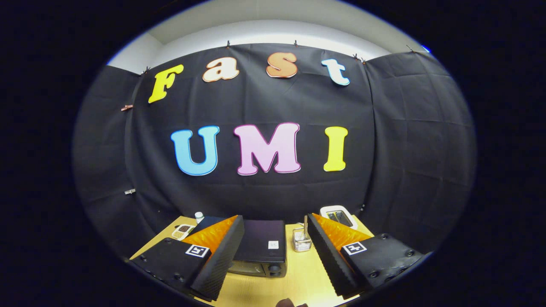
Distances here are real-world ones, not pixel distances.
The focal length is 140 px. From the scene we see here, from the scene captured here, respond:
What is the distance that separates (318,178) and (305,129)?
1.164 ft

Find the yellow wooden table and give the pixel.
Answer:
(298, 281)

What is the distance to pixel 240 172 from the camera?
0.805 m

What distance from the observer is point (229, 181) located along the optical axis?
807 millimetres

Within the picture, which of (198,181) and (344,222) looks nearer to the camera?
(344,222)

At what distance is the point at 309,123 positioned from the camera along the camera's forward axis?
0.808 m

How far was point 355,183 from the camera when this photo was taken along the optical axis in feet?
2.928

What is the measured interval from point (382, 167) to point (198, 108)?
134.5 centimetres

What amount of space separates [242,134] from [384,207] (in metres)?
1.182

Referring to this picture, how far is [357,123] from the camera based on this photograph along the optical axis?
2.761ft

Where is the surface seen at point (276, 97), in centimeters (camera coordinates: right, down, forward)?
(-0.5, -42.5, 77.2)

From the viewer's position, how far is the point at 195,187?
2.596 feet

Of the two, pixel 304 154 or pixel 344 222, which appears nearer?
pixel 344 222

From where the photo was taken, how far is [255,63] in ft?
2.362

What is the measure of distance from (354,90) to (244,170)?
1024mm

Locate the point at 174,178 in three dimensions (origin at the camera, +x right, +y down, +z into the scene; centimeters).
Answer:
(-70.4, 15.2, 76.2)

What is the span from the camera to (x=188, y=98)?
705mm
